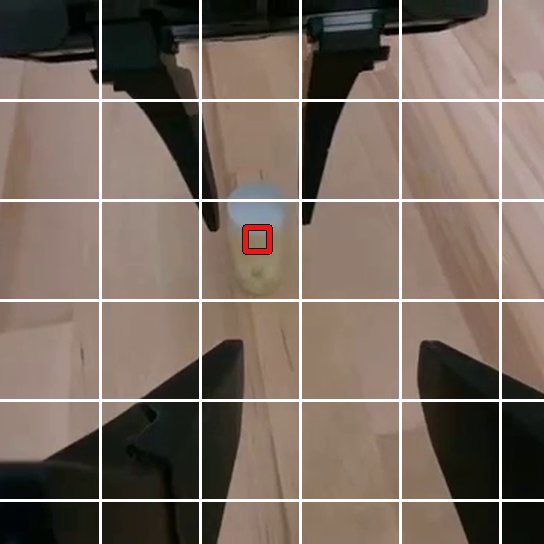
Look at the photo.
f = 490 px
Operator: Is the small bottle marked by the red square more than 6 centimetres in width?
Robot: No
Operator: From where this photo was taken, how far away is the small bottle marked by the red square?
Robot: 22.9 centimetres
